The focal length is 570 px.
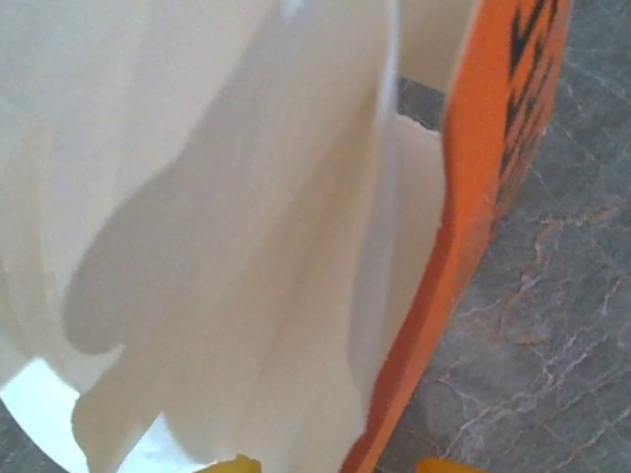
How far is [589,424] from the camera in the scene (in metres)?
0.15

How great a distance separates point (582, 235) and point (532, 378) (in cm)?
4.4

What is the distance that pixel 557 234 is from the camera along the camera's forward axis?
0.538ft

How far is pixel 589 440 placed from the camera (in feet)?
0.48

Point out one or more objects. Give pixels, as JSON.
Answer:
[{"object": "orange packet", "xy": [507, 116]}, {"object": "white filters", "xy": [200, 189]}]

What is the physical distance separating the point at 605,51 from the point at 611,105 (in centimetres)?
1.9

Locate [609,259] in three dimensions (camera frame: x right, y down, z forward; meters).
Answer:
(0.085, 0.007, 0.161)

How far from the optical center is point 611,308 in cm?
15.7

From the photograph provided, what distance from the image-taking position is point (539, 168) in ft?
0.56

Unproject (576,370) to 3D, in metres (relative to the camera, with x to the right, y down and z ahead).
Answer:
(0.072, 0.037, 0.153)

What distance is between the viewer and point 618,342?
0.15 metres

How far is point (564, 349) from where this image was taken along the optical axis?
0.15m

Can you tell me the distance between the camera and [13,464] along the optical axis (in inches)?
6.29

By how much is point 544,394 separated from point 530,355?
0.037 feet
